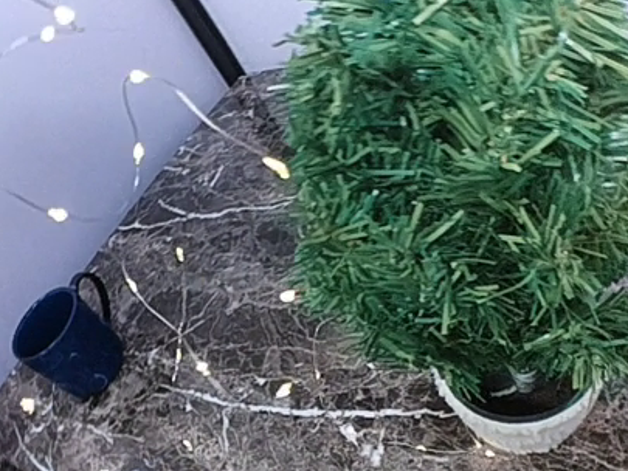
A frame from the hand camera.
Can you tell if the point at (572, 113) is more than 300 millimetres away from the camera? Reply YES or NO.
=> NO
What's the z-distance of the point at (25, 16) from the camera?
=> about 608 millimetres
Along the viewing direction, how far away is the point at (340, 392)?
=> about 386 millimetres
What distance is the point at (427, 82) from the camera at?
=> about 159 millimetres
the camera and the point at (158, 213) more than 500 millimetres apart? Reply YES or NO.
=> YES
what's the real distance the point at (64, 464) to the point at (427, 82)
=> about 474 millimetres
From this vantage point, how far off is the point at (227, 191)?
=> about 639 millimetres
